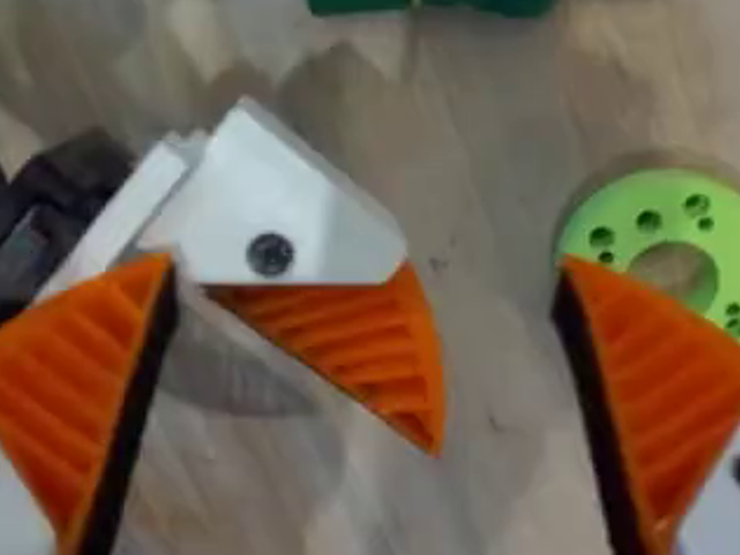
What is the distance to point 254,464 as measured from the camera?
41.9 cm

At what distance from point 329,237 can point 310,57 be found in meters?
0.17

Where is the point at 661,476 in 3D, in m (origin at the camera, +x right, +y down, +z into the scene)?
(0.041, 0.028, 0.124)

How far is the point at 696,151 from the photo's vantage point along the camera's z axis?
34.2 cm

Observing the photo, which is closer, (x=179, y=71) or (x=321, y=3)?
(x=321, y=3)

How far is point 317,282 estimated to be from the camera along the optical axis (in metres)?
0.19

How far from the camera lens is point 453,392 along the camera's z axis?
394 mm

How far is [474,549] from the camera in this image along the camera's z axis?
42.8cm

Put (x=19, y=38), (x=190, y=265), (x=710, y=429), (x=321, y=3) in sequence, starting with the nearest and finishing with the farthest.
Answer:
(x=710, y=429) < (x=190, y=265) < (x=321, y=3) < (x=19, y=38)

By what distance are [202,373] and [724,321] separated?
228 millimetres

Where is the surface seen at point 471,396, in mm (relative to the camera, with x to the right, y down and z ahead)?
(46, 54, 395)

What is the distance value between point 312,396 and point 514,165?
0.14 m

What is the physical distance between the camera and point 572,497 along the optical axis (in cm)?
41.2

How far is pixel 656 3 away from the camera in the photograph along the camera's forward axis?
321mm

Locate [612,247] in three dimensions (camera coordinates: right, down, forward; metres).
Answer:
(0.095, -0.012, 0.338)

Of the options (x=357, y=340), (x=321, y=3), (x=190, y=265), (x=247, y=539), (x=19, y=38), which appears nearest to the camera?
(x=190, y=265)

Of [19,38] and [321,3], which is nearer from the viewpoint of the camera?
[321,3]

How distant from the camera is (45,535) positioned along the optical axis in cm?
10.8

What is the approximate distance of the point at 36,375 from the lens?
0.14 m

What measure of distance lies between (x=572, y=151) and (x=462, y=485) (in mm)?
169

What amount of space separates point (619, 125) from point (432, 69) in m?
0.08

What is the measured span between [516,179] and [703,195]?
0.07 meters

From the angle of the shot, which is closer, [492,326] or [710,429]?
[710,429]
